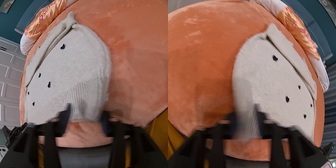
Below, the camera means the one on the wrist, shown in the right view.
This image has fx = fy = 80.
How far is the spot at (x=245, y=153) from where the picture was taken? 115 millimeters
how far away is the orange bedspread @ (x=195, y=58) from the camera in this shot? 111 millimeters
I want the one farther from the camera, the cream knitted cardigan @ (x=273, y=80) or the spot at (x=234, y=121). the cream knitted cardigan @ (x=273, y=80)
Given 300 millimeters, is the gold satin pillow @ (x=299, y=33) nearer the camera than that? no
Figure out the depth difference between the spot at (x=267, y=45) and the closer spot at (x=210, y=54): 107 millimeters
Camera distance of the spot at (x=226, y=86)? 134 millimeters
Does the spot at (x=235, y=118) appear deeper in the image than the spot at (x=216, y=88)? no
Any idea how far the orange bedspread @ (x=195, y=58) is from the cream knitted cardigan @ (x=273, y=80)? 179 millimeters
